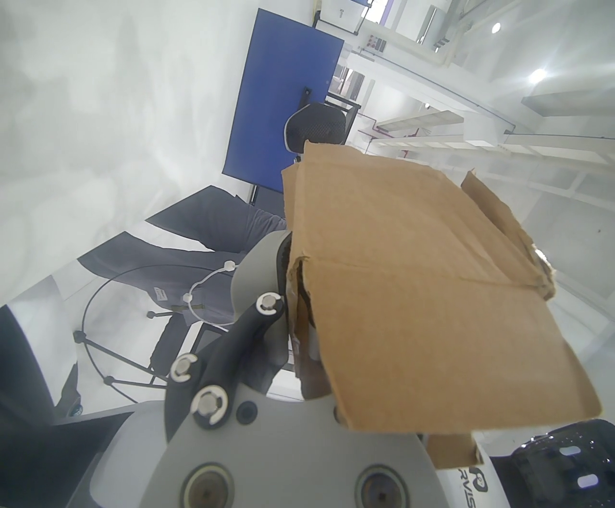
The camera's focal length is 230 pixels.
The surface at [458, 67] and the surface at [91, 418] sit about 801.8 centimeters from each other.
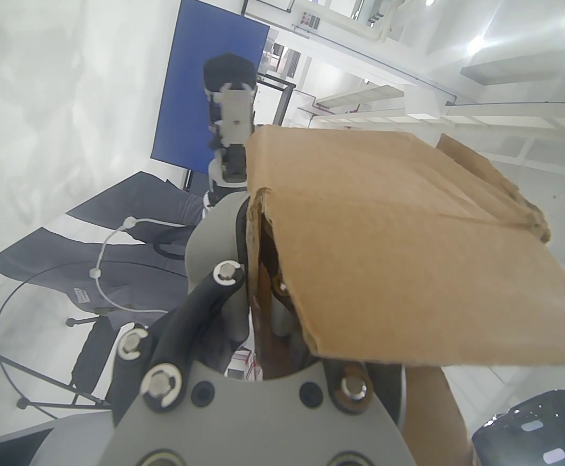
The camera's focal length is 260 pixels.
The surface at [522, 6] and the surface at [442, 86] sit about 226.9 centimeters from each other.
